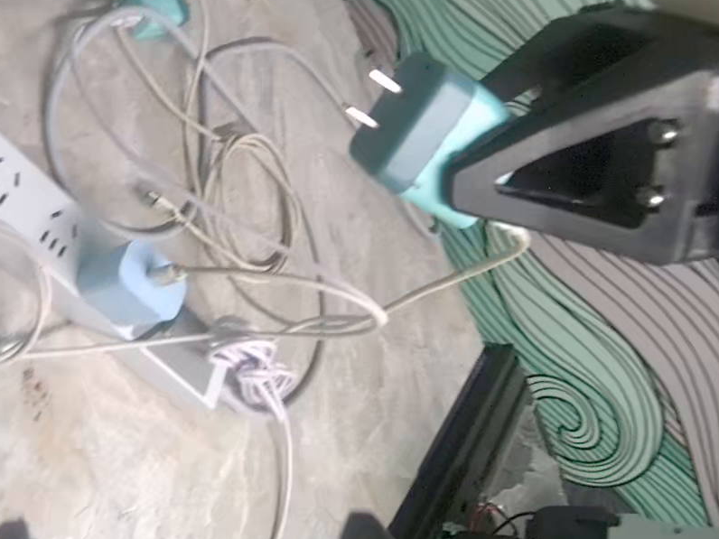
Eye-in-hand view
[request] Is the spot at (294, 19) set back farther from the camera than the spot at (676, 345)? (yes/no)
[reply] no
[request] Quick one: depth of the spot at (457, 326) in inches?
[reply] 29.5 in
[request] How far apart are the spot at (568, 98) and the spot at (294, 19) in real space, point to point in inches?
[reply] 17.1 in
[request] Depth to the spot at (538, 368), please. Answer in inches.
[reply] 33.6 in
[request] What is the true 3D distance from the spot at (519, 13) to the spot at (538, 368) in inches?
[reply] 15.7 in
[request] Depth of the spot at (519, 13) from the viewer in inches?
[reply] 27.6 in
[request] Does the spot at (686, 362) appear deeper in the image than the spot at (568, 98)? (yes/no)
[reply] yes
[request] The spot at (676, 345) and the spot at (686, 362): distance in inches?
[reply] 0.8 in
